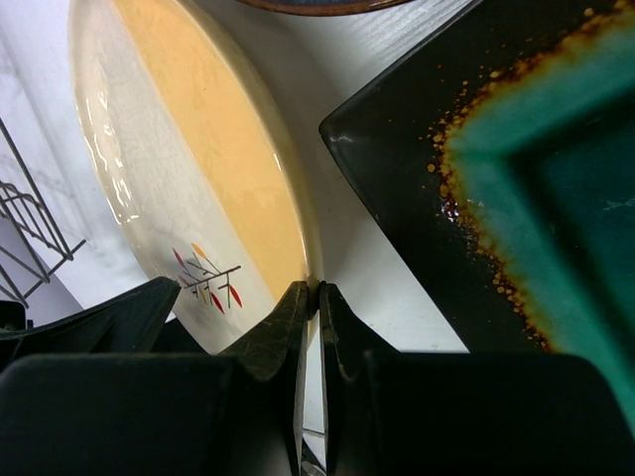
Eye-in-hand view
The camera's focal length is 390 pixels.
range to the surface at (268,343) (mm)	86
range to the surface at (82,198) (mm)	346
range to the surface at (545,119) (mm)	104
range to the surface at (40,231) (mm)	420
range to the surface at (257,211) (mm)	188
